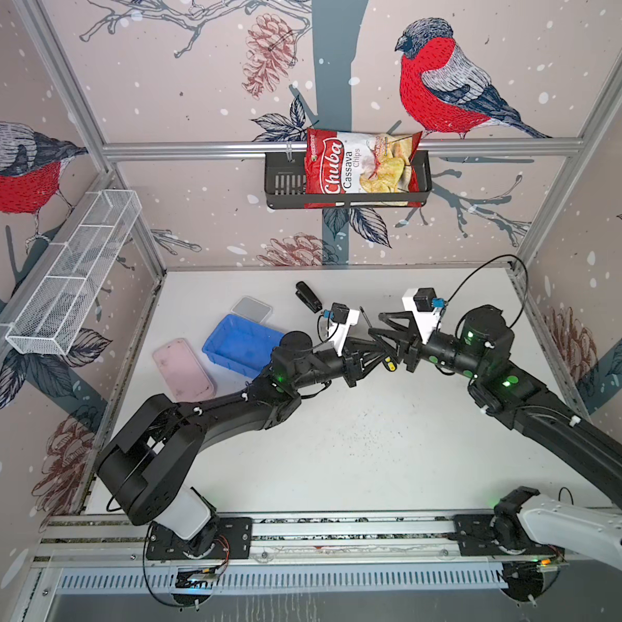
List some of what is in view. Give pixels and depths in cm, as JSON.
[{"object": "white wire mesh shelf", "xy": [46, 323], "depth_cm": 70.7}, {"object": "black stapler", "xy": [313, 303], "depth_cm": 110.7}, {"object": "grey plastic container", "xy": [251, 308], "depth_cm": 111.2}, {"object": "red cassava chips bag", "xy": [336, 161], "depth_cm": 89.0}]
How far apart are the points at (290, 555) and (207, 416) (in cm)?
41.9
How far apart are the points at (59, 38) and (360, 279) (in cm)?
93.8
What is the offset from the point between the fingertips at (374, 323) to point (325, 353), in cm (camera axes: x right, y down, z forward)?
-9.3, 5.5, -0.3
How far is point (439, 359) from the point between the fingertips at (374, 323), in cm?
13.7
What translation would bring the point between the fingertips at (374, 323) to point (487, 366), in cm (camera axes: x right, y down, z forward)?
14.9, 5.4, -14.5
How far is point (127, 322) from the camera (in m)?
1.14
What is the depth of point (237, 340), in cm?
105.9
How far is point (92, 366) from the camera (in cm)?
93.5
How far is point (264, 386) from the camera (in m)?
0.66
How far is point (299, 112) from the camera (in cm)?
91.3
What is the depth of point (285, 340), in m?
0.64
